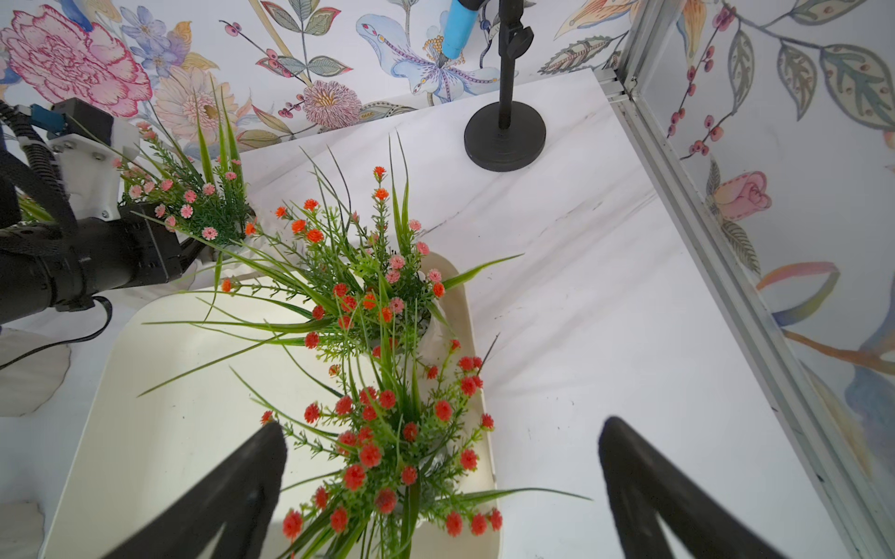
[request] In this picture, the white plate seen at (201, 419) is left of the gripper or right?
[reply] left
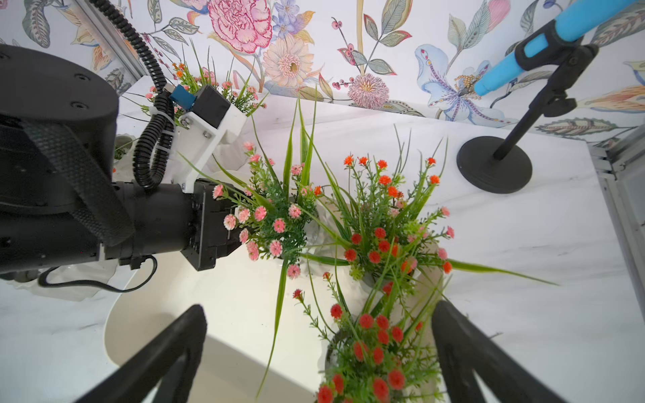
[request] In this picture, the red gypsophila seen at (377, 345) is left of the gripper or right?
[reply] right
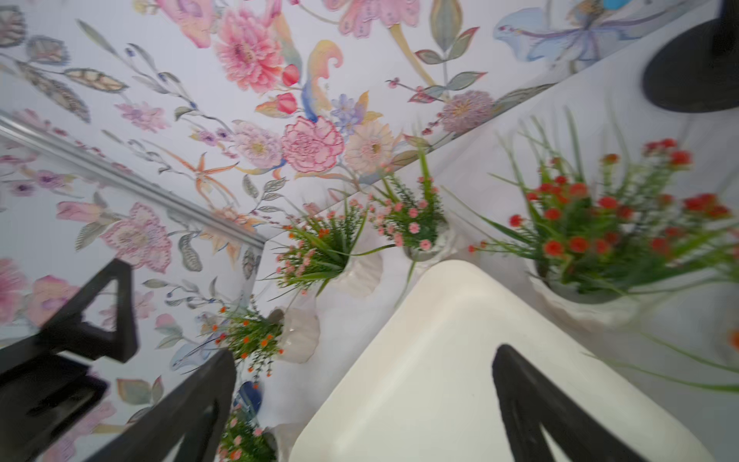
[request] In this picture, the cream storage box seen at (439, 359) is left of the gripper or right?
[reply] right
